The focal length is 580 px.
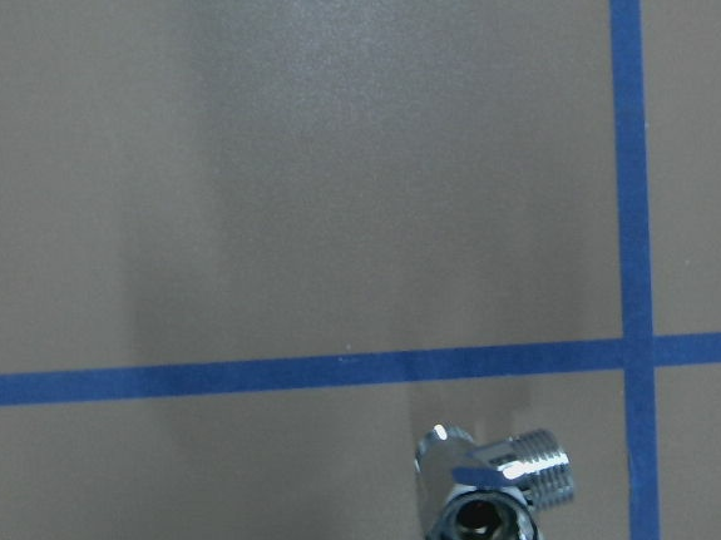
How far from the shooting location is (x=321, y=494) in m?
0.185

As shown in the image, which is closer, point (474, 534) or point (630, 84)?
point (474, 534)

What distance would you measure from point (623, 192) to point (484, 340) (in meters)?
0.065

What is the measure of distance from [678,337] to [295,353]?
0.124 m

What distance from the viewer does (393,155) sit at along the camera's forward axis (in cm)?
18.2

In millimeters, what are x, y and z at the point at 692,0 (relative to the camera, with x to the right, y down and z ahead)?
(107, -87, 182)

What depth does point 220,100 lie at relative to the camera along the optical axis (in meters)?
0.181

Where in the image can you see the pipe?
(485,496)

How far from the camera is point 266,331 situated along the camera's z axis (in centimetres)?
18.3

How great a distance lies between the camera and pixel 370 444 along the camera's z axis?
0.607 ft

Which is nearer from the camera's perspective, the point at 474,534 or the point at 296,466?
the point at 474,534

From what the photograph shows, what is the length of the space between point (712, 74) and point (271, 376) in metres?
0.172

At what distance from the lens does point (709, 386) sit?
18.6 cm

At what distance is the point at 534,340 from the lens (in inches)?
7.27

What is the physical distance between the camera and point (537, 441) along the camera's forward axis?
0.156 m

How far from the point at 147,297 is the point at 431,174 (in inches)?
3.83

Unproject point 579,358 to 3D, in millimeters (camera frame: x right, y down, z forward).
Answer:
(71, 29, 185)
